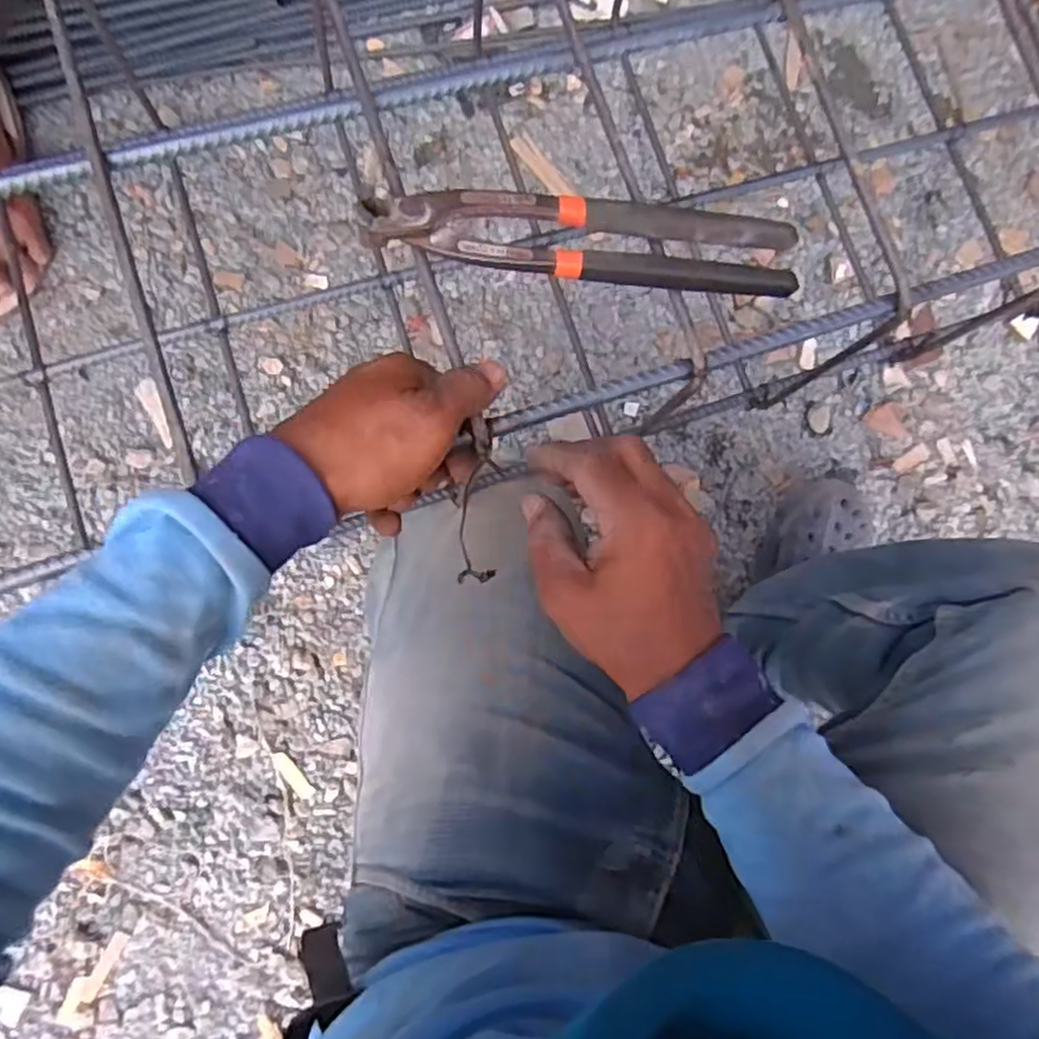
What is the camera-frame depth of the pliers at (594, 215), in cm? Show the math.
Edges: (360, 206), (792, 248)
Real size across the view ≈ 21.8 cm
Apparent size = √((792 - 360)² + (248 - 206)²) = 434 px
Focal length ≈ 720 px
Depth = focal length · real size / apparent size = 720 · 21.8 / 434 = 36.2 cm
